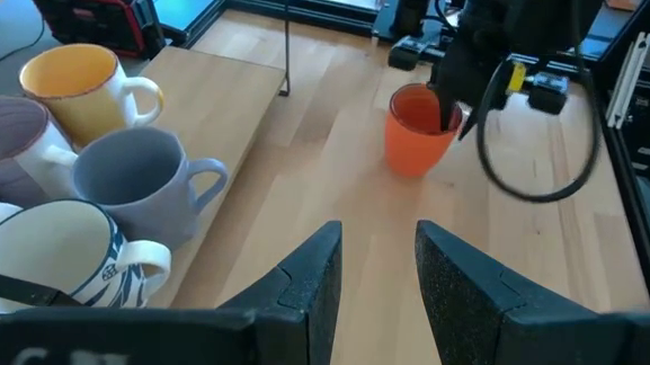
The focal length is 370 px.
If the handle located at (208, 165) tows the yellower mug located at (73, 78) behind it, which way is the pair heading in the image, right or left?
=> right
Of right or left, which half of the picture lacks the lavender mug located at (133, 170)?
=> right
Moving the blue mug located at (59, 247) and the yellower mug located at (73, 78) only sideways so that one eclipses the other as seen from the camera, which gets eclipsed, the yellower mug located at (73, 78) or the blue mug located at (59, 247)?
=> the yellower mug
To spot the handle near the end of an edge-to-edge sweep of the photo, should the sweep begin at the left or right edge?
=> right
